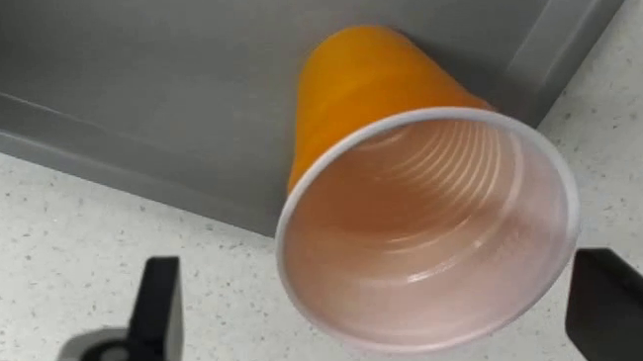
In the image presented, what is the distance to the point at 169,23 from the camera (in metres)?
0.30

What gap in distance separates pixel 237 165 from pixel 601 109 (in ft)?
0.56

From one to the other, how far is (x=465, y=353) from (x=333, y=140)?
0.850ft

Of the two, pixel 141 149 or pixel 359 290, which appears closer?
pixel 359 290

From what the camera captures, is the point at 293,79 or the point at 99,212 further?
the point at 99,212

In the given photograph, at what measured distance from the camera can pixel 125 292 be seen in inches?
14.90

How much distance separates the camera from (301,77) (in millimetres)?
316

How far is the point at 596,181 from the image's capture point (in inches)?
14.72

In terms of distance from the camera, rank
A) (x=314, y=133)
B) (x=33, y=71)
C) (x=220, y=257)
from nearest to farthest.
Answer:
1. (x=314, y=133)
2. (x=33, y=71)
3. (x=220, y=257)

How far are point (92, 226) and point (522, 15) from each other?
0.734ft

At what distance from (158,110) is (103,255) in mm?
91

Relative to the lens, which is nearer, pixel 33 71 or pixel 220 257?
pixel 33 71

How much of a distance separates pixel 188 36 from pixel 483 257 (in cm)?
15.1

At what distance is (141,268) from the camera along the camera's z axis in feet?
1.22

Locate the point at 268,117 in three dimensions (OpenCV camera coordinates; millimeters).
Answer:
(-25, -29, 331)

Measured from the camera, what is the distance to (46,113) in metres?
0.32

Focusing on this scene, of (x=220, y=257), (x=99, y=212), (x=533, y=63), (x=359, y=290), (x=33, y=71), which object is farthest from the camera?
(x=220, y=257)

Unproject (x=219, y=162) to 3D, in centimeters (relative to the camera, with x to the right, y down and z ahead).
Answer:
(-4.9, -0.8, 34.0)

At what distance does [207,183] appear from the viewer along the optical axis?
1.105 ft

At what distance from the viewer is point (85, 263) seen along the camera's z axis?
0.37 metres

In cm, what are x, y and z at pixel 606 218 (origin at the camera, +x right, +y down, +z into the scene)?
(14.4, 1.9, 38.6)

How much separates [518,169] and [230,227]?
165 mm

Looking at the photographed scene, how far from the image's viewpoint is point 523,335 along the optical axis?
424 mm
